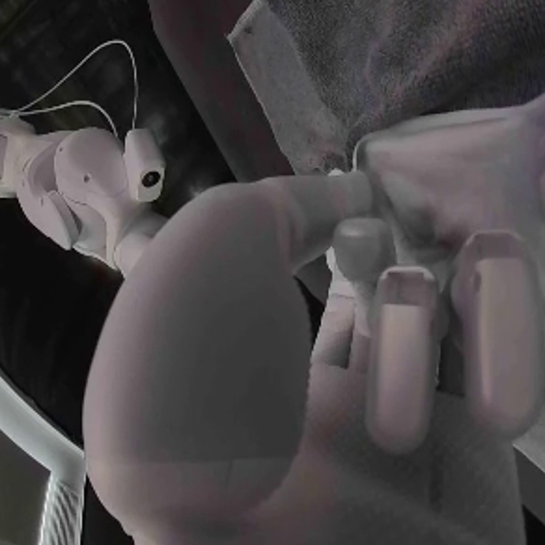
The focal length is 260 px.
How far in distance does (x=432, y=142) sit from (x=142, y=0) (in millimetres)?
1230

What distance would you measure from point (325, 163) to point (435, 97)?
0.101 meters

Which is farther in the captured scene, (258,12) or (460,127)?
(258,12)

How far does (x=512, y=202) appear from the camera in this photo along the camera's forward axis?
0.059 meters

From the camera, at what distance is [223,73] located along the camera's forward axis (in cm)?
23.9

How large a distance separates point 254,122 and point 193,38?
0.433ft

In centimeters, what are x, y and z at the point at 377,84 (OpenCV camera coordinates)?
(4.2, -6.1, 8.5)

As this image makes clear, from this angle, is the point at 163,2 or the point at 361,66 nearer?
the point at 361,66

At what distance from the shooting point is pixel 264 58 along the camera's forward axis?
147 millimetres

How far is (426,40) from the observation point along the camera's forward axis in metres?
0.056

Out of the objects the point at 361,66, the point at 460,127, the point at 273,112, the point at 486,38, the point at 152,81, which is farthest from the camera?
the point at 152,81

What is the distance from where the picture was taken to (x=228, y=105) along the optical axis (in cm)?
29.1

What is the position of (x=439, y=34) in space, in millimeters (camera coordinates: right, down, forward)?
(49, -57, 51)

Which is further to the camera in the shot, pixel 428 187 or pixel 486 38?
pixel 428 187

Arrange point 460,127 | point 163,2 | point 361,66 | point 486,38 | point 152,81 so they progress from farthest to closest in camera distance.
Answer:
point 152,81 > point 163,2 > point 361,66 > point 460,127 > point 486,38

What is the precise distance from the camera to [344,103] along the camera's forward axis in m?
0.111

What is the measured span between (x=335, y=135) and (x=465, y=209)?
8.1 centimetres

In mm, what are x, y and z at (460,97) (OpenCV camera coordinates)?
(59, -44, 58)

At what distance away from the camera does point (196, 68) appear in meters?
0.315

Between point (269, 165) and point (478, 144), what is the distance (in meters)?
0.253

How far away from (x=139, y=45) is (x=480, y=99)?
1.200 m

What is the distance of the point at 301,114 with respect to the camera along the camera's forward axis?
0.152 m

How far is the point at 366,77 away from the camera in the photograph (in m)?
0.088
